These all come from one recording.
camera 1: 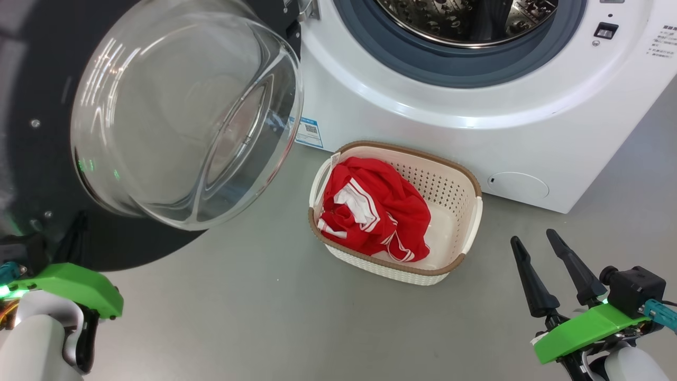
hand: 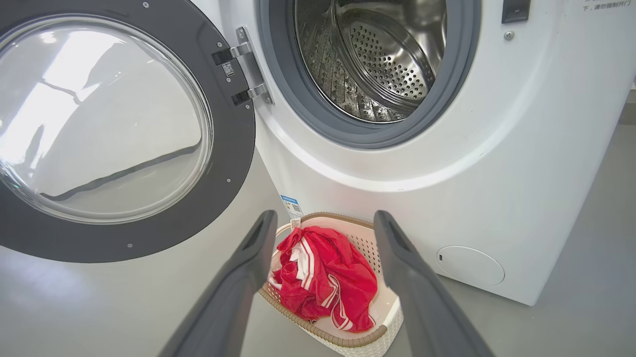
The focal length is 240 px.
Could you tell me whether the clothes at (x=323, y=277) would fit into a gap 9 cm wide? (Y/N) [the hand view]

N

